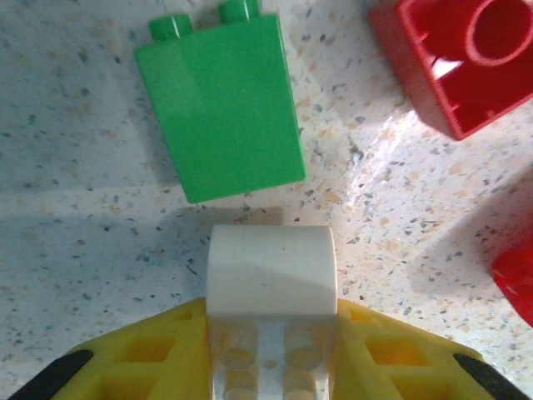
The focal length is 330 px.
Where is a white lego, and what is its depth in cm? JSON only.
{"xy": [271, 279], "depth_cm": 7.8}
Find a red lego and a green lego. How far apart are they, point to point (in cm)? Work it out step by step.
Red lego: at (462, 58), depth ~ 6.5 cm
Green lego: at (221, 103), depth ~ 7.3 cm
Gap across the image ~ 5.0 cm
Depth gap = 7.3 - 6.5 = 0.8 cm
Total distance = sqrt(gap across the image**2 + depth gap**2) = sqrt(5.0**2 + 0.8**2) = 5.1 cm
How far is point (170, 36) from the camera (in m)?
0.069
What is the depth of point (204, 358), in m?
0.079
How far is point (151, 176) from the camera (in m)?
0.097
